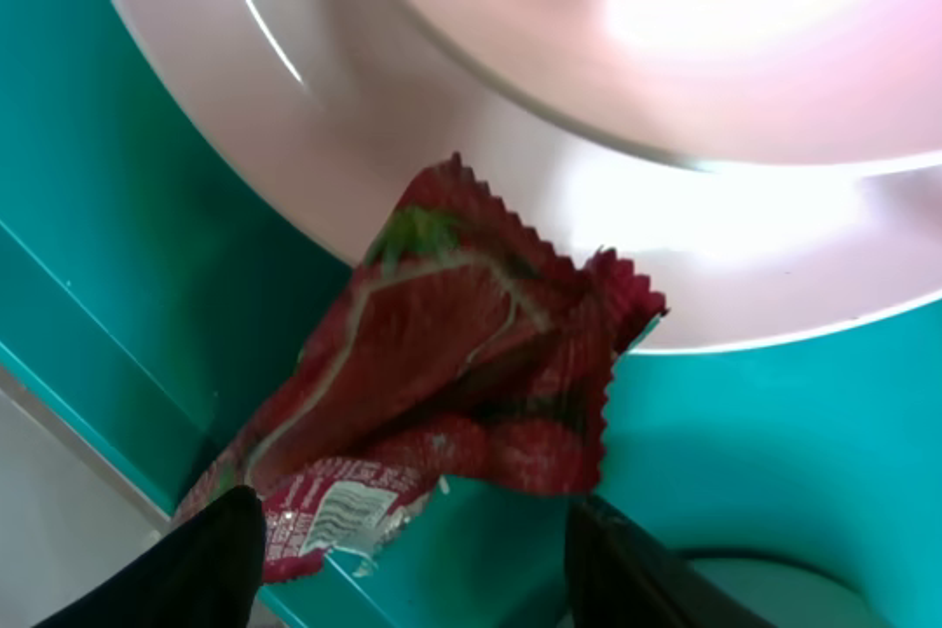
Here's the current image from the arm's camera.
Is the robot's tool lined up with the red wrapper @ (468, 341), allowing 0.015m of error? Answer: No
